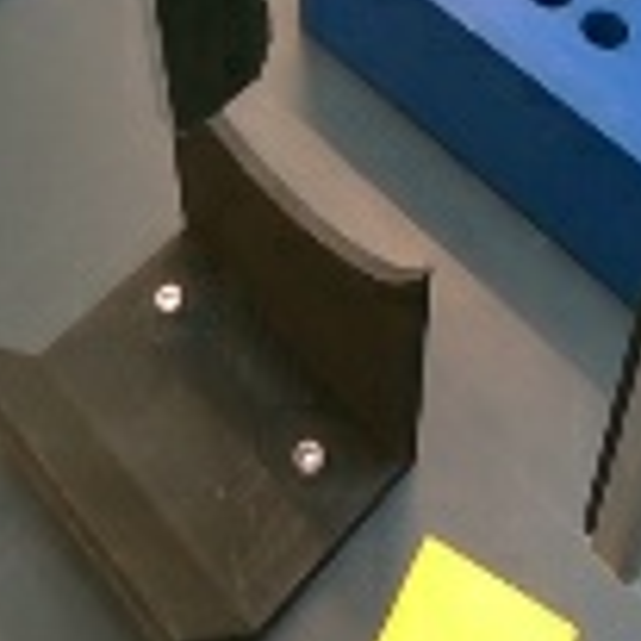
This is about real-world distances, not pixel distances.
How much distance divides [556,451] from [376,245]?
0.098 meters

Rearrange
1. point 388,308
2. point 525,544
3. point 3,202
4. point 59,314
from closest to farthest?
point 388,308 < point 525,544 < point 59,314 < point 3,202

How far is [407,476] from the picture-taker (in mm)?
338

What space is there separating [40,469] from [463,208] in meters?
0.191

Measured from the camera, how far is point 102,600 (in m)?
0.316

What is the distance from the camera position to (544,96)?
36.5cm

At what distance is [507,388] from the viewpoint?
14.04 inches

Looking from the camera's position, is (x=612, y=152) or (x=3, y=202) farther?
(x=3, y=202)

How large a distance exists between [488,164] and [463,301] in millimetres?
51

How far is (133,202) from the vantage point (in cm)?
40.7

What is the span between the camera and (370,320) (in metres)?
0.308

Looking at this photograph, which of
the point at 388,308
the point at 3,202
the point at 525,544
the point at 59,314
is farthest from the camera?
the point at 3,202

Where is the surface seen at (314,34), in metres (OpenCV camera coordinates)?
(-0.002, -0.097, 0.458)

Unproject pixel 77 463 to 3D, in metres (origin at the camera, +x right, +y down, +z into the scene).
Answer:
(-0.078, 0.035, 0.313)

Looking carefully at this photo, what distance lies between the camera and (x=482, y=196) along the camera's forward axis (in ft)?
1.335

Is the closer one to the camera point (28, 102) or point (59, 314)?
point (59, 314)

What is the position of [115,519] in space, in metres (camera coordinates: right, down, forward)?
(-0.063, 0.047, 0.300)

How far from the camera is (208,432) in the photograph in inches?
13.39

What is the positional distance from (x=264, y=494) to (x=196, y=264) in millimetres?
84

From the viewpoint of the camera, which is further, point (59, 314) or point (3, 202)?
point (3, 202)

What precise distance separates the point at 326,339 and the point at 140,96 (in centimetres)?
15.3

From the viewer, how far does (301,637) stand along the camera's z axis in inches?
12.12

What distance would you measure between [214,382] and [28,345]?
0.075m
